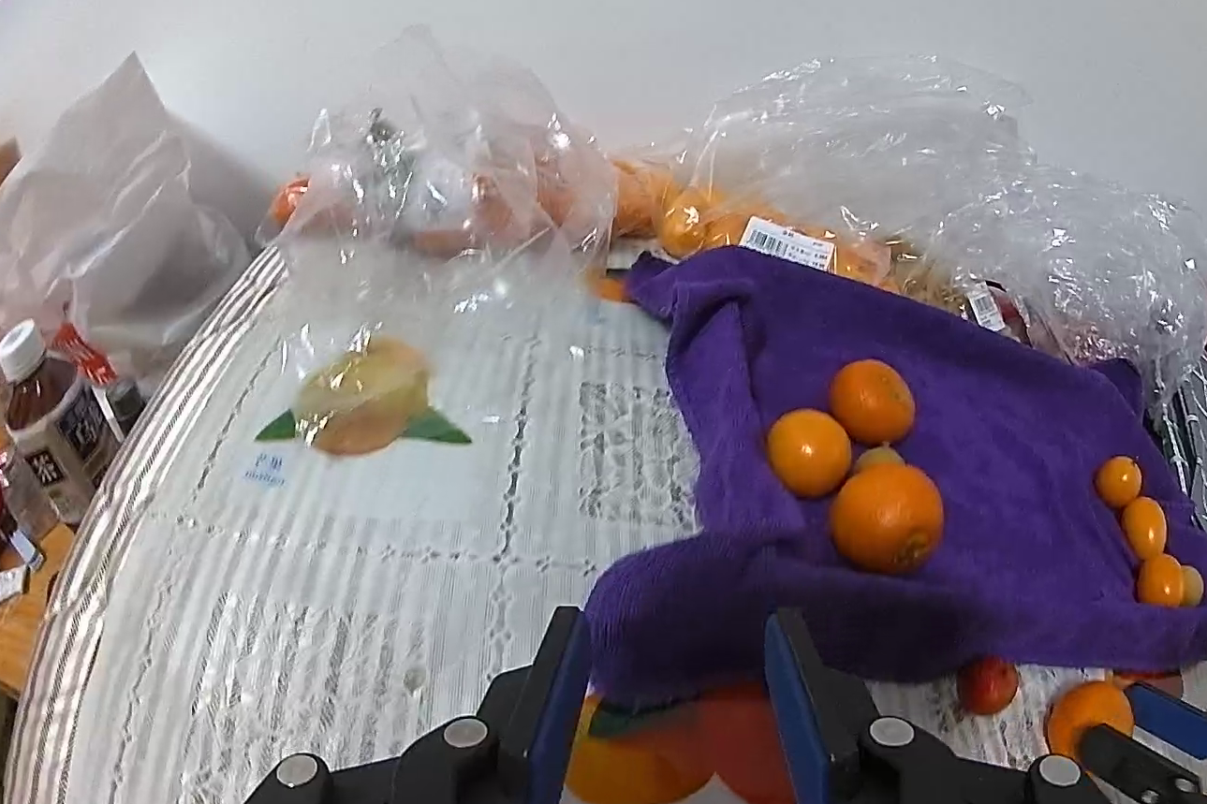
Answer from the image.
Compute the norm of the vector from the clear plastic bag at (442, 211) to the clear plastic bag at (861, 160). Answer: 28.6cm
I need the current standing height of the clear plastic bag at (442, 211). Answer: 9.8cm
